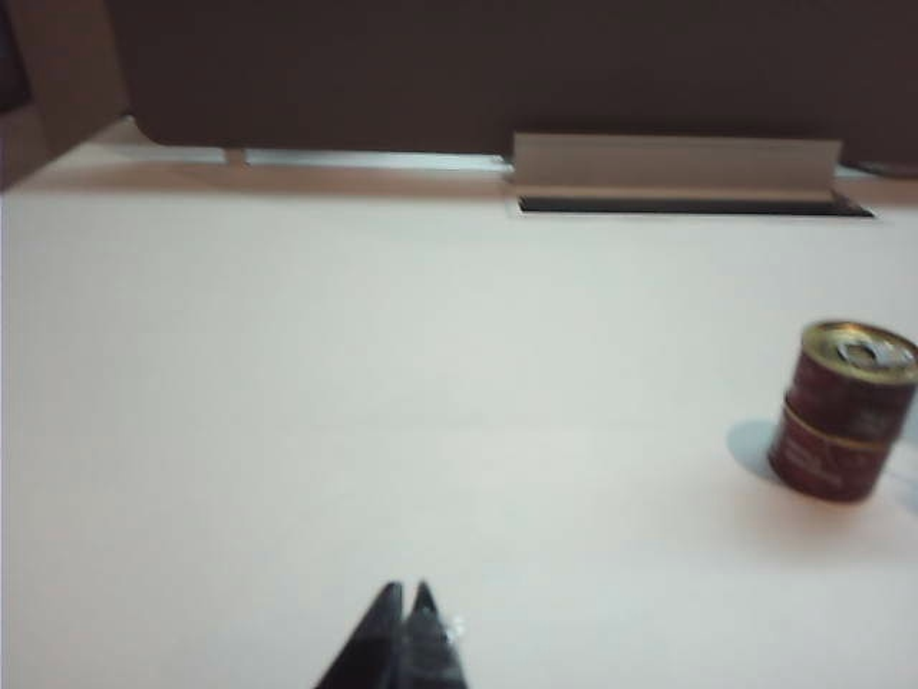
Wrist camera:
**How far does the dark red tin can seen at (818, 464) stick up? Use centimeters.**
Its top is 3.4 cm up.

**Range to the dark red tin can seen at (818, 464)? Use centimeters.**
That's 31.8 cm.

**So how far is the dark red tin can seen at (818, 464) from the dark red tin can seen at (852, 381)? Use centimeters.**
The distance is about 4.9 cm.

